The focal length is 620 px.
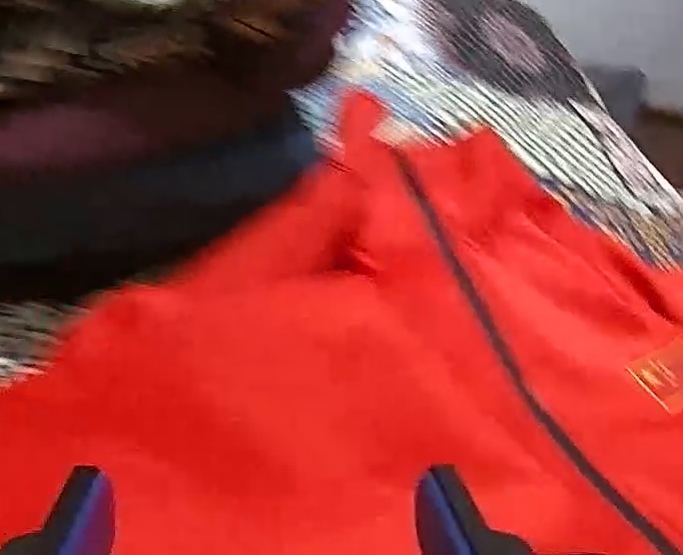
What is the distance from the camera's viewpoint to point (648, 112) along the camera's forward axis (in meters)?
2.039

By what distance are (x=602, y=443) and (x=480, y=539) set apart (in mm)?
233

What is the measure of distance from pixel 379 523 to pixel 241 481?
0.168ft

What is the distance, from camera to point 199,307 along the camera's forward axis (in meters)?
0.261

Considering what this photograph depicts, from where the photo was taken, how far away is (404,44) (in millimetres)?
644

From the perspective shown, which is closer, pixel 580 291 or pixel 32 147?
pixel 32 147

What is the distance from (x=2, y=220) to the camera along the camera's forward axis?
0.227 meters

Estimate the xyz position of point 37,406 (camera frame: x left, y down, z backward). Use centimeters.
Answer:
(12.0, 5.0, -21.8)

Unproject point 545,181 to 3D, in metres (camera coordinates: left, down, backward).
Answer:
(-0.168, -0.079, -0.482)

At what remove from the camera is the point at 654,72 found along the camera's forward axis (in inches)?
75.43

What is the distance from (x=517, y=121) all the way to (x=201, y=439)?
494 mm

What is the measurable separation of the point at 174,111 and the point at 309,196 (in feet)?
0.258

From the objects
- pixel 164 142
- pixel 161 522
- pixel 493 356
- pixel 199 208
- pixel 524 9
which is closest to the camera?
pixel 161 522

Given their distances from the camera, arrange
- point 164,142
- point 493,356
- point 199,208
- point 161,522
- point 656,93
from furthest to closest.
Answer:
1. point 656,93
2. point 493,356
3. point 199,208
4. point 164,142
5. point 161,522

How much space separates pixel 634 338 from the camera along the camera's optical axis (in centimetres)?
36.4

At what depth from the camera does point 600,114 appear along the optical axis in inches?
28.12

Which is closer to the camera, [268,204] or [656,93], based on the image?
[268,204]

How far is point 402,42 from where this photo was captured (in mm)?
645

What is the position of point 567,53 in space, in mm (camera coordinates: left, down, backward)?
(-324, -316, -787)

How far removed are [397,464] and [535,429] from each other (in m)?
0.106

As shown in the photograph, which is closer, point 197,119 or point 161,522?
point 161,522

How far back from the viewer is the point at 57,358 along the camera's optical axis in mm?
229

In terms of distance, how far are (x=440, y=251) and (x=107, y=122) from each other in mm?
220
